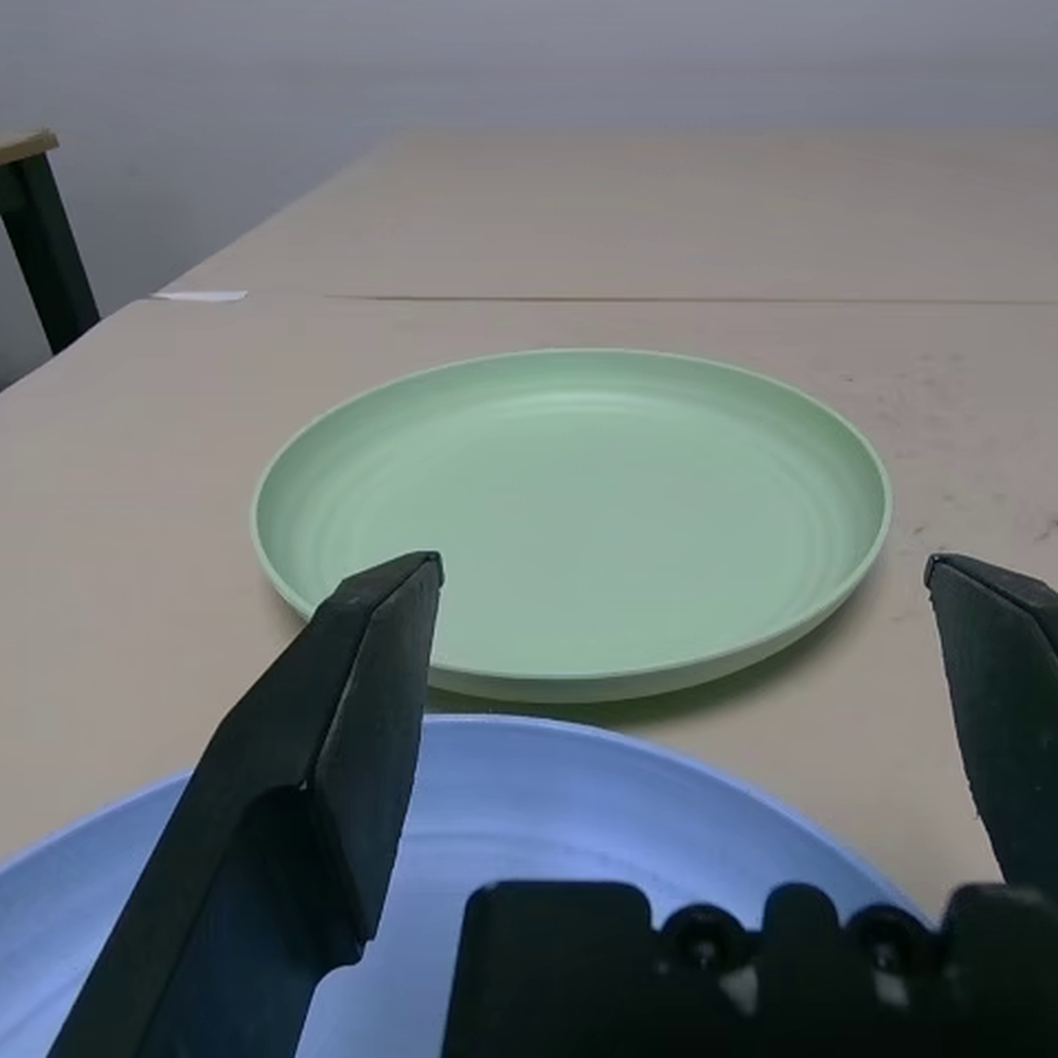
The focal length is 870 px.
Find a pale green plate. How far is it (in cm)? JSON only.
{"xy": [646, 519], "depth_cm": 28.0}
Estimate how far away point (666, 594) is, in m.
0.245
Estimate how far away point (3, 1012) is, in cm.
14.5
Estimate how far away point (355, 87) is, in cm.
119.9
